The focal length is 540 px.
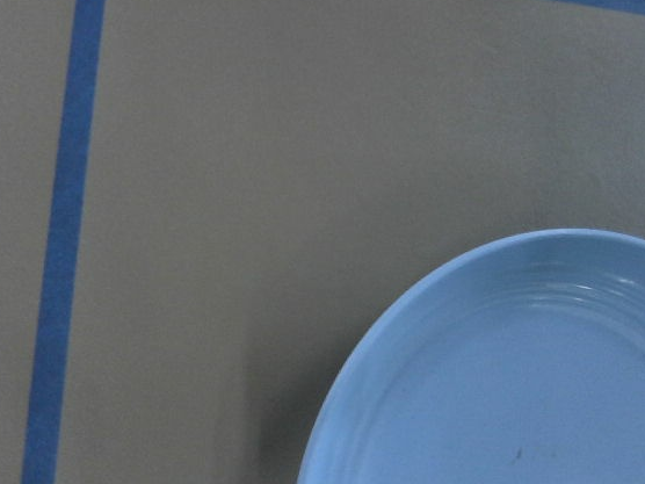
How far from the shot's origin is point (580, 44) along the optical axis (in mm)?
231

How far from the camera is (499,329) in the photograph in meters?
0.20

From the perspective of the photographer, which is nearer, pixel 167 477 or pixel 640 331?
pixel 167 477

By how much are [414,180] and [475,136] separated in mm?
32

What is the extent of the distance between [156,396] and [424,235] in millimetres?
113

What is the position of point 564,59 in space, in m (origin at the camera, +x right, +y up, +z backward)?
(0.102, 0.077, -0.228)

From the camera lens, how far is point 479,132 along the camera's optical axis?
218 mm

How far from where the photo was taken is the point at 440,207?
0.21m

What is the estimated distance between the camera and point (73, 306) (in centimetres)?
18.1

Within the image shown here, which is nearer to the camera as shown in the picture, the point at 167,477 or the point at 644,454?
the point at 167,477

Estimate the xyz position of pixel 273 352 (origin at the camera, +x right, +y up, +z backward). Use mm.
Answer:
(-17, -39, -190)

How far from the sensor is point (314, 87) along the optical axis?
209 mm

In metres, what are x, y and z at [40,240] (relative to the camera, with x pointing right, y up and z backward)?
(-0.096, 0.000, -0.182)

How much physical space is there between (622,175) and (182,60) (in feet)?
0.60

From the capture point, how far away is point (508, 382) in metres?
0.20

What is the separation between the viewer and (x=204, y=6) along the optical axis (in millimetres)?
206

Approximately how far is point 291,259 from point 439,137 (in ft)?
0.25

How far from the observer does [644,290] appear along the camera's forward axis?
7.79 inches

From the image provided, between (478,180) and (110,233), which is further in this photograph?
(478,180)

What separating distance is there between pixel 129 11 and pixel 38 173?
69 mm

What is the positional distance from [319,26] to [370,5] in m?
0.02
